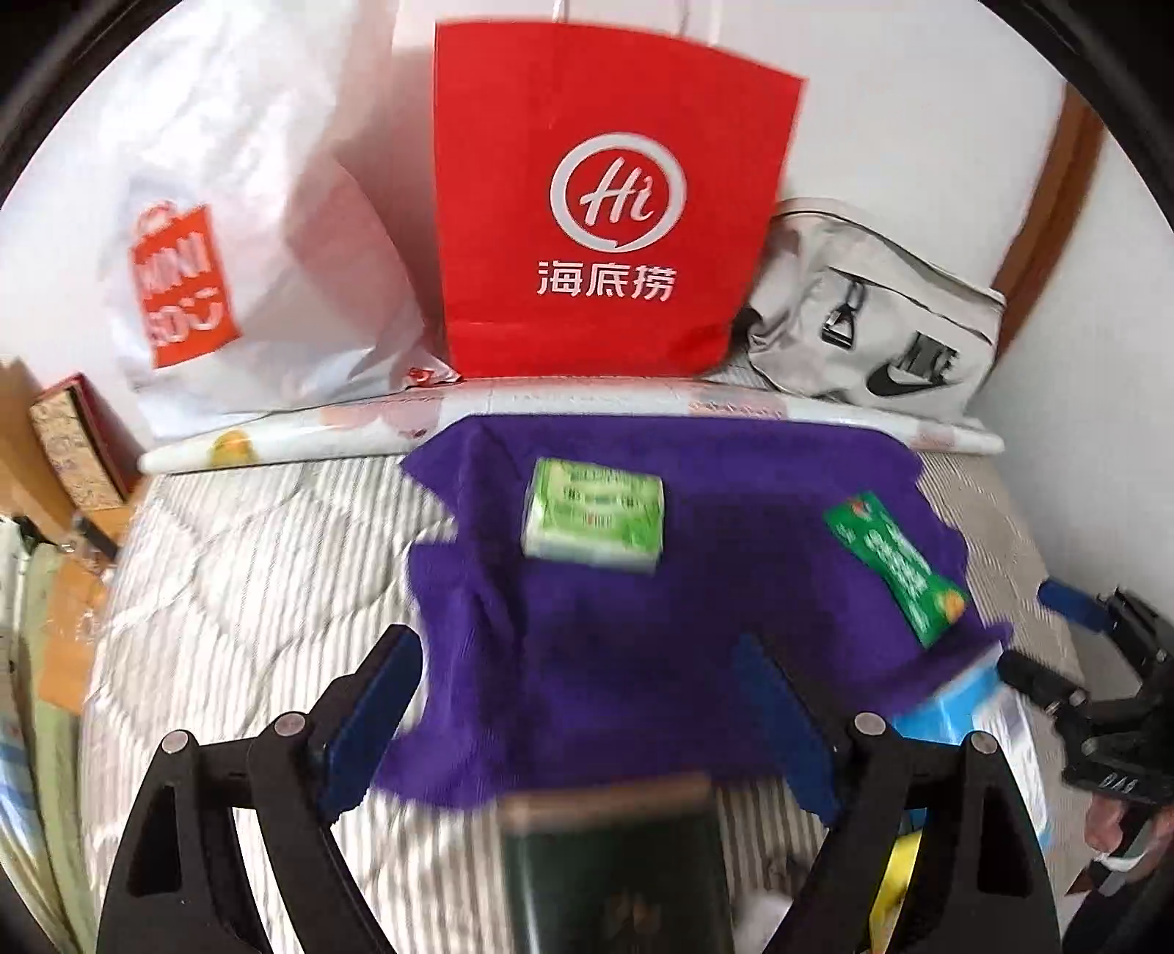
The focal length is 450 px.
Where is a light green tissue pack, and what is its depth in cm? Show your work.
Position in the image: (594, 522)
Endpoints: (525, 504), (663, 526)
Span in the image = √((663 - 525)² + (526 - 504)²) = 140 px
Actual span ≈ 7.5 cm
Depth = focal length · actual span / span in the image = 450 · 7.5 / 140 = 24.1 cm
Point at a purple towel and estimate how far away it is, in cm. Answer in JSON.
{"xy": [661, 624], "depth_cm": 23.2}
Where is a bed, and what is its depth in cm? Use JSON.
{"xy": [241, 586], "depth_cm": 21.6}
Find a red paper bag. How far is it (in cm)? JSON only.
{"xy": [602, 197], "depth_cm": 23.0}
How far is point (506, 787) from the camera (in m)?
0.15
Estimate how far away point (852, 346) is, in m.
0.31
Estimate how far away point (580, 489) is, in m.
0.25
